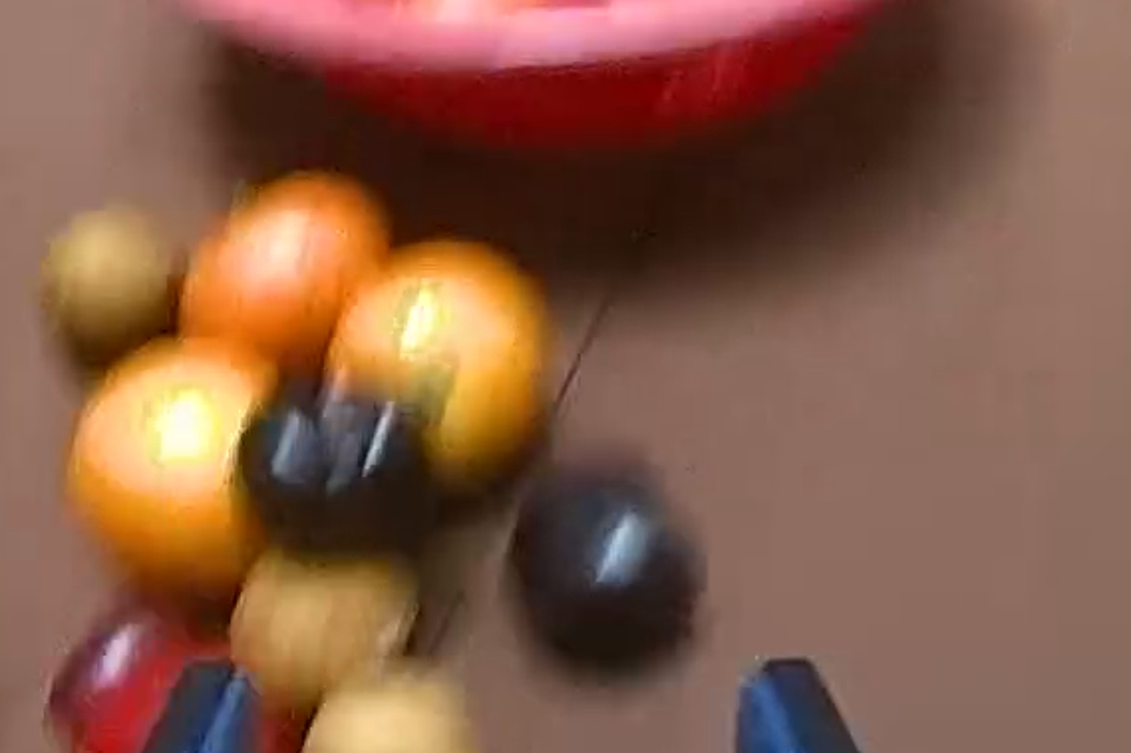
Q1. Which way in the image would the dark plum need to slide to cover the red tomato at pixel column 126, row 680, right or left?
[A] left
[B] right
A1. [A] left

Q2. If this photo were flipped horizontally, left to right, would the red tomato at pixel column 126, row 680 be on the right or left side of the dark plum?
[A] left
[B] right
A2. [B] right

